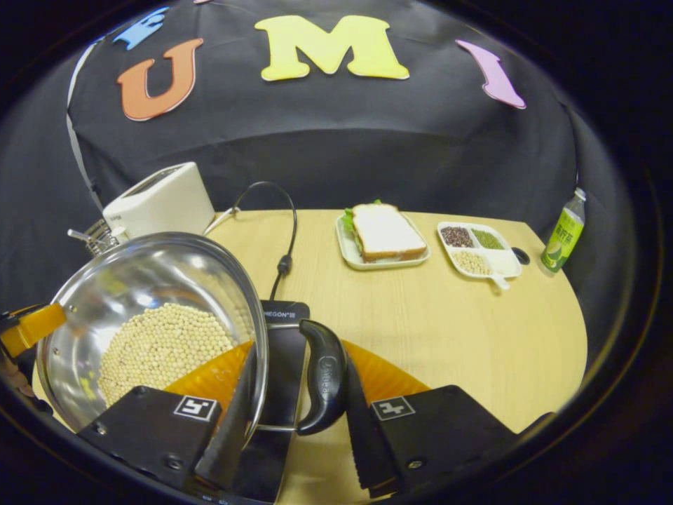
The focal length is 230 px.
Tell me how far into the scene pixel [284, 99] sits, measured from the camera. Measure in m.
0.410 metres
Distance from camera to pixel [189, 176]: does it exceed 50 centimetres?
no
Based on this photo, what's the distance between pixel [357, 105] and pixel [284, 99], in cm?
17.2 centimetres
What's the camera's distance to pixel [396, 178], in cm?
55.0 centimetres
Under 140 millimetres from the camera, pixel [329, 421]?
yes
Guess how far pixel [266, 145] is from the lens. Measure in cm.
48.0 centimetres
